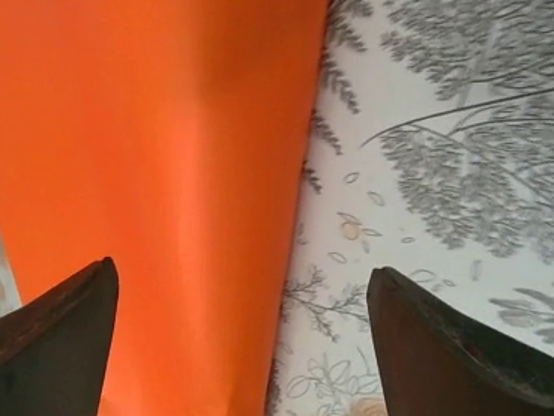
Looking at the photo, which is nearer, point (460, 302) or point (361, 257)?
point (460, 302)

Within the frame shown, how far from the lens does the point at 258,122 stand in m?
0.20

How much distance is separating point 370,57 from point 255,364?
0.14 m

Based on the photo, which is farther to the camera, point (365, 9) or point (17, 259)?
point (17, 259)

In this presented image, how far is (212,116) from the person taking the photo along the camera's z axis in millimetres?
198

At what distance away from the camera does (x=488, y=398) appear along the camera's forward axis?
0.08m

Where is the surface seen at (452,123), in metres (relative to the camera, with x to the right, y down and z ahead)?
(0.055, -0.027, 0.188)

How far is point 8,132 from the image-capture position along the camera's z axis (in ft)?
0.99

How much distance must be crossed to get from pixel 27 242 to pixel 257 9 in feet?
0.68

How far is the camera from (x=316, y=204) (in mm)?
236

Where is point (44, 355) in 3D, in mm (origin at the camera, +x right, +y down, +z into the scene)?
(-38, 24, 95)

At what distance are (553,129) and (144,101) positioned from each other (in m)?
0.14

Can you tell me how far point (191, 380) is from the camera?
0.28 m

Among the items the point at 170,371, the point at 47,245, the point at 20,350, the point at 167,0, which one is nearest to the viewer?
the point at 20,350

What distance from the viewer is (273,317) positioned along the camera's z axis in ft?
0.85

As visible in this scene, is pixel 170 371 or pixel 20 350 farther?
pixel 170 371

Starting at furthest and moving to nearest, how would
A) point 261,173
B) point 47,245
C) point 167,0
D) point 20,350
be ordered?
point 47,245 > point 261,173 > point 167,0 > point 20,350

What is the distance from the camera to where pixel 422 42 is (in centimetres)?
18.6

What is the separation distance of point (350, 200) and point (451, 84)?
6.0cm

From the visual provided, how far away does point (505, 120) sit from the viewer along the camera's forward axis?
0.581ft

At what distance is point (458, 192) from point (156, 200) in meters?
0.12

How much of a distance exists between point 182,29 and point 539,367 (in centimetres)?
14.7

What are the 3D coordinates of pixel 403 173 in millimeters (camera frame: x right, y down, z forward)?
(43, -12, 205)
